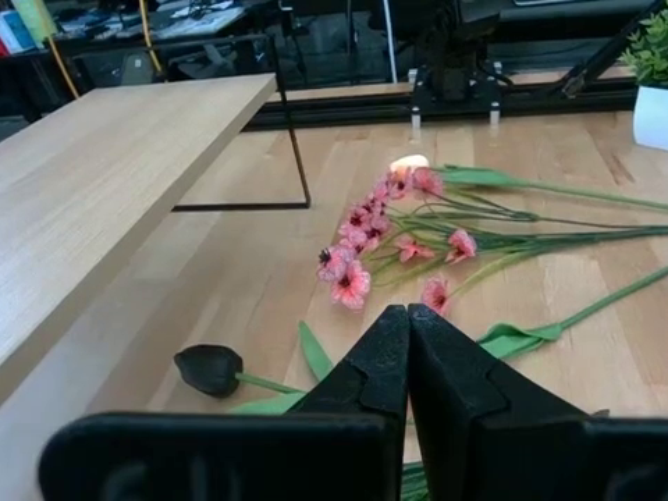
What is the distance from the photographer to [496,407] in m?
0.060

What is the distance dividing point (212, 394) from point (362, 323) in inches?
4.74

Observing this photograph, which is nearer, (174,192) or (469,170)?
(174,192)

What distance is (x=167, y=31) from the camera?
5.710 feet

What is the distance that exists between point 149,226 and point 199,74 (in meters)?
2.656

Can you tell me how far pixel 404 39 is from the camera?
0.863 m

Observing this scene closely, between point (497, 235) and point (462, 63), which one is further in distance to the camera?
point (462, 63)

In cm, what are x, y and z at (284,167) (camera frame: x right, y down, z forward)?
(-6.3, -10.7, 58.7)

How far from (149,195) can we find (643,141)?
0.518 m

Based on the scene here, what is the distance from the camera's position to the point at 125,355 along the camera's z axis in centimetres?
36.5

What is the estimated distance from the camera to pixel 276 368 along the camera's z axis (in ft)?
1.084

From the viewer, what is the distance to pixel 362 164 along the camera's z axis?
0.560 metres

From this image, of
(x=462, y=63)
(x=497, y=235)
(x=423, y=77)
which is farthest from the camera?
(x=423, y=77)

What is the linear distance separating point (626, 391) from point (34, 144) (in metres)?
0.452

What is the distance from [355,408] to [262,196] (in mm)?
489

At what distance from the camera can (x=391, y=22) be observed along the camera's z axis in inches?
34.25

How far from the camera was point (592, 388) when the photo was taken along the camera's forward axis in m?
0.273

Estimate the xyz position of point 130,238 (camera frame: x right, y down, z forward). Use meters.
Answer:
(-0.101, -0.006, 0.229)

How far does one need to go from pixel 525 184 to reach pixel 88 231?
1.311ft

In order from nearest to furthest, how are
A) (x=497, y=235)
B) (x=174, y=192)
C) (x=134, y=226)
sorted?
(x=134, y=226)
(x=174, y=192)
(x=497, y=235)

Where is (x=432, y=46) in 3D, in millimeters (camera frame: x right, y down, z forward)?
(128, -265, 580)

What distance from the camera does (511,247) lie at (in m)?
0.389

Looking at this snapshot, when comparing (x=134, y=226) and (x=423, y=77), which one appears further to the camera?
(x=423, y=77)
